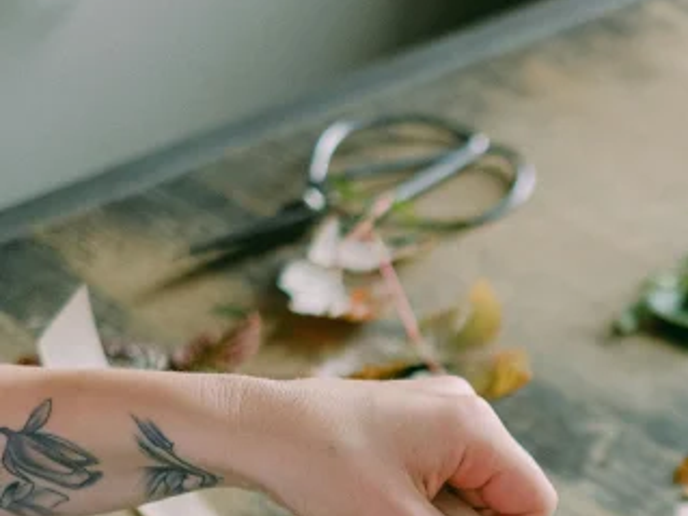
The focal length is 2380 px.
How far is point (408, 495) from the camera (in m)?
0.890
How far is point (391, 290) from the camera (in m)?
1.140
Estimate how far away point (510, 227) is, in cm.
120.0
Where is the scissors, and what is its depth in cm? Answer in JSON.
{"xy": [419, 180], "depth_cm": 120.5}
